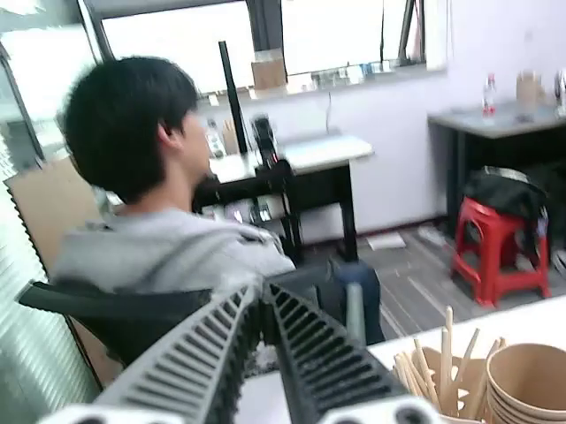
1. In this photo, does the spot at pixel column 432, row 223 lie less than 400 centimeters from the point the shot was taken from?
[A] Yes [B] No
A
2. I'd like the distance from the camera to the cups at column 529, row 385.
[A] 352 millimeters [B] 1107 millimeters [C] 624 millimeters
A
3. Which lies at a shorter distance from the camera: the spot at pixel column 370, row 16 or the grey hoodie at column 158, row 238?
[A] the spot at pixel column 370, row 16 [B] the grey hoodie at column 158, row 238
B
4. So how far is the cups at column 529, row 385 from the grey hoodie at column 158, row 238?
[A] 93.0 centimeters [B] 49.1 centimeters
B
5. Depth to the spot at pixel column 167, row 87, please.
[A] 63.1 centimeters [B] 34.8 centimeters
A
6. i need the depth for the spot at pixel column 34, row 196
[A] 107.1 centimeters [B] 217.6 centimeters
A
